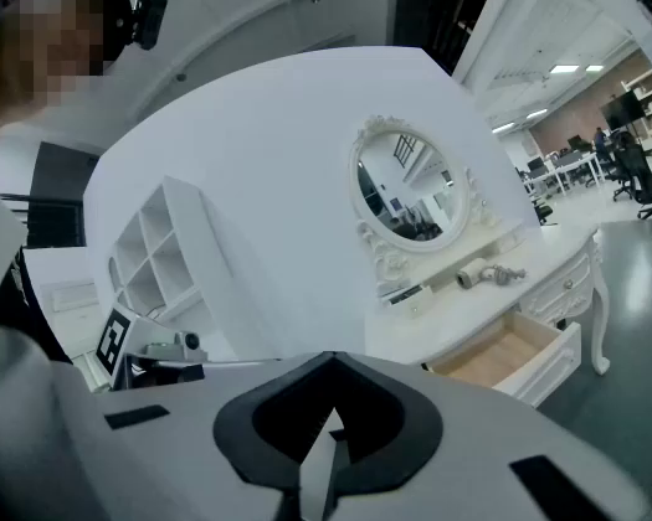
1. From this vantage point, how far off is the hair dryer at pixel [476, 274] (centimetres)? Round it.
54 cm
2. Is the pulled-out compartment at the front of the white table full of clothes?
No, it looks empty inside.
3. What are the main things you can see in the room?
Vanity table, oval mirror, hair dryer, white cubby shelf, desks, office chairs
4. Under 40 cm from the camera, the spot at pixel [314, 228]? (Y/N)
N
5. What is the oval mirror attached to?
The oval mirror is on top of the white vanity table.
